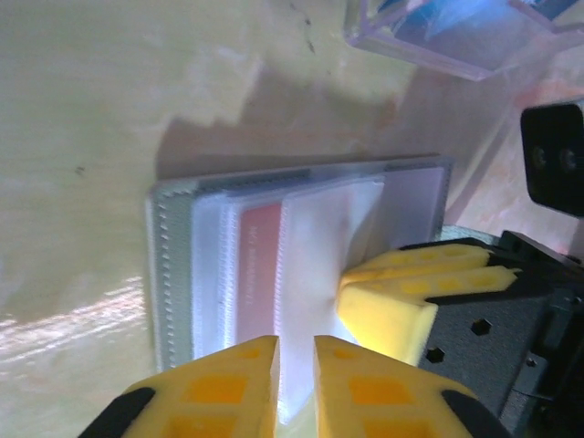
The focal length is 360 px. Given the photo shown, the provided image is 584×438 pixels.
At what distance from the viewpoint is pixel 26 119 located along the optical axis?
0.077 meters

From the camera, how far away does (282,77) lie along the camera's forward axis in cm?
11.3

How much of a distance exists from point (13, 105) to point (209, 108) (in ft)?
0.148

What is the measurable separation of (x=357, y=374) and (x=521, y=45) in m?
0.166

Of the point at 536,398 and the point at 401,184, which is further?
the point at 401,184

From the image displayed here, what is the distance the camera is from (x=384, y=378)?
0.231 feet

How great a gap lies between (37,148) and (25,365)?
0.056 meters

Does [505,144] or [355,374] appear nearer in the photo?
[355,374]

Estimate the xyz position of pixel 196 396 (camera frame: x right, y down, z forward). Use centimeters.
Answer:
(-1.8, 3.4, 6.8)

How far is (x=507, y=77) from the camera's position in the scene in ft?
0.690

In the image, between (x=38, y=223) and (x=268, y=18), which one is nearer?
(x=38, y=223)

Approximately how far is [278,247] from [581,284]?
0.333ft

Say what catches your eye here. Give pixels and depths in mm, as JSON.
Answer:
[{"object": "red credit card", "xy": [259, 265], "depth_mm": 118}]

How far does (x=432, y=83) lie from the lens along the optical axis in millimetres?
165

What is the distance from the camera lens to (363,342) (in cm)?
13.7

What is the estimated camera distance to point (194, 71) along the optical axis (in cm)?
9.6

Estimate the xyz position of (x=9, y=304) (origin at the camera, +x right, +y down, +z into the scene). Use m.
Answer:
(-0.068, 0.021, 0.085)

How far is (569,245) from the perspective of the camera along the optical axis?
0.466m
